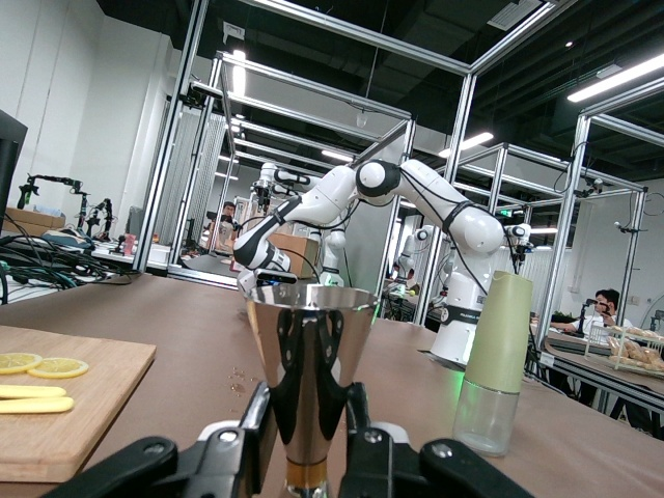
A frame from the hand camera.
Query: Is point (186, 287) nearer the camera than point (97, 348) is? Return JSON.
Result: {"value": false}
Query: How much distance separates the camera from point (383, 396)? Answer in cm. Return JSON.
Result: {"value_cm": 65.3}
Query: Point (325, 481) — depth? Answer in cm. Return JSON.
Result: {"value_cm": 14.1}
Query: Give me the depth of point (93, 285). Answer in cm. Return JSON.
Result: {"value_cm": 108.8}
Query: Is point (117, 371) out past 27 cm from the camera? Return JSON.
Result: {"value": true}
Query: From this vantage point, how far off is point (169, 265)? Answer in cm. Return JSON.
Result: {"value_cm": 213.8}
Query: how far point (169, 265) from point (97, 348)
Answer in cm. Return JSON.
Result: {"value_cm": 168.8}
